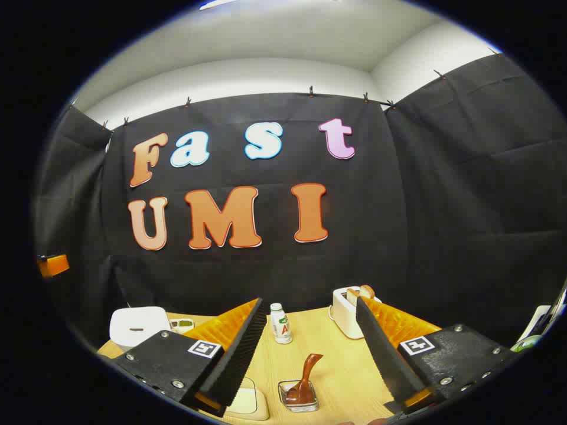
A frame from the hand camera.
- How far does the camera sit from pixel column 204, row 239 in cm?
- Pixel column 204, row 239 sits about 85.3 centimeters away.
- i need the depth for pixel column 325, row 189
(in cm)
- It's about 90.2 centimeters away.
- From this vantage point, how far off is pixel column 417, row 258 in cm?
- Maybe 76.8 centimeters.
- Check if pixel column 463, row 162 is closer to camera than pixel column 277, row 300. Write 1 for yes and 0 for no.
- 1
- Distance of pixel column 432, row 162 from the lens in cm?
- Roughly 67.4 centimeters.
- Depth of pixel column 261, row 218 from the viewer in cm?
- The depth is 87.8 centimeters.
